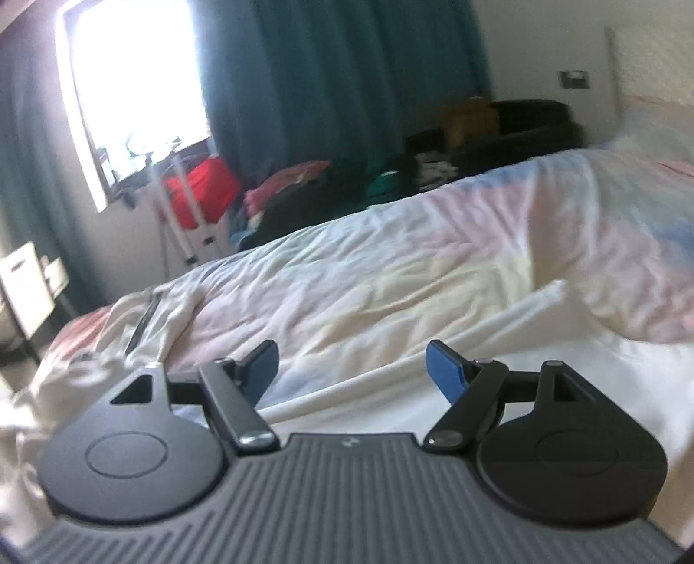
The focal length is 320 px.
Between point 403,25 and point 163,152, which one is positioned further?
point 403,25

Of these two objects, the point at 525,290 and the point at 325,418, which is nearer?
the point at 325,418

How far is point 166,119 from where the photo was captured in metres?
1.41

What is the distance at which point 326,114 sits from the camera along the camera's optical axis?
1.46 metres

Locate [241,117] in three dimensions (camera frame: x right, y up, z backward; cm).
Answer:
(-53.6, 75.0, -134.3)

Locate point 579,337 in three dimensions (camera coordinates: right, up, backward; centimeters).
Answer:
(22.0, -6.2, -25.1)

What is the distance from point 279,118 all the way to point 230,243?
64.2cm

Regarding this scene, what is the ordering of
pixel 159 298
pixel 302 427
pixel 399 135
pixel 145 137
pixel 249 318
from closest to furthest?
pixel 302 427 < pixel 249 318 < pixel 159 298 < pixel 145 137 < pixel 399 135

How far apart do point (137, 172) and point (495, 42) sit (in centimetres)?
214.8

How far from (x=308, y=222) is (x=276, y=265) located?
561 millimetres

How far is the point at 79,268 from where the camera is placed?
144.4cm

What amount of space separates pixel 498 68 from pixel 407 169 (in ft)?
3.37

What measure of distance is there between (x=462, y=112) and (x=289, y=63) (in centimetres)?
88.5

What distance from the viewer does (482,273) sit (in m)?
0.39

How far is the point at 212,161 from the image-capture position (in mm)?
1186

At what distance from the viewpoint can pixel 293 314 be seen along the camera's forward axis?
41.5 cm

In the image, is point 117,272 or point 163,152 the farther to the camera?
point 117,272

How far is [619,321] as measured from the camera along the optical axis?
258mm

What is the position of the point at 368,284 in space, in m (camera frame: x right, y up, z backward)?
(0.020, -0.014, -0.432)

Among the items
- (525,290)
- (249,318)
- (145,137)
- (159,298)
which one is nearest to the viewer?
(525,290)

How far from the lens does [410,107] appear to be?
1.54 metres

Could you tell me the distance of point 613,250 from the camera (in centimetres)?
34.5

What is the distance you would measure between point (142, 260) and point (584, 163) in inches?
80.56
